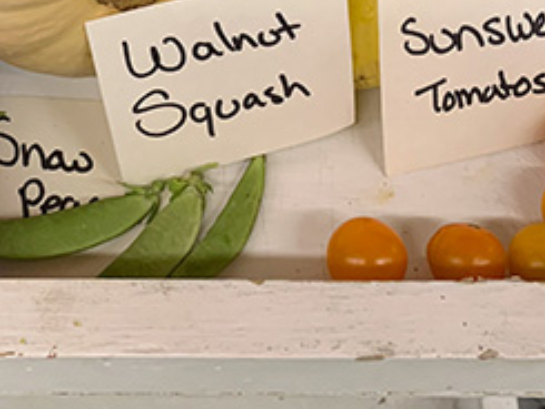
Distance (the handwritten label card at (228, 72), the spot at pixel (16, 158))	79mm
camera range to the handwritten label card at (228, 72)	508mm
estimated depth of the snow pea pod at (63, 227)	518mm
